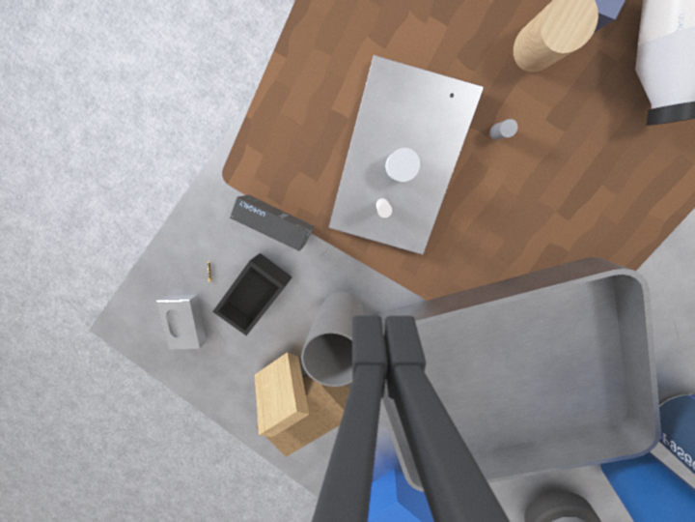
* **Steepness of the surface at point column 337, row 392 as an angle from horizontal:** 90°
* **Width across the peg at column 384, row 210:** 12 millimetres
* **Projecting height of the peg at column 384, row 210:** 50 millimetres
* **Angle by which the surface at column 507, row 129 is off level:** 1°
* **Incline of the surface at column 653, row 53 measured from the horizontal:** 76°
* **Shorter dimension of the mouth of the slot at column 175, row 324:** 18 millimetres
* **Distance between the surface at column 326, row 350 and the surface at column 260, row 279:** 111 millimetres
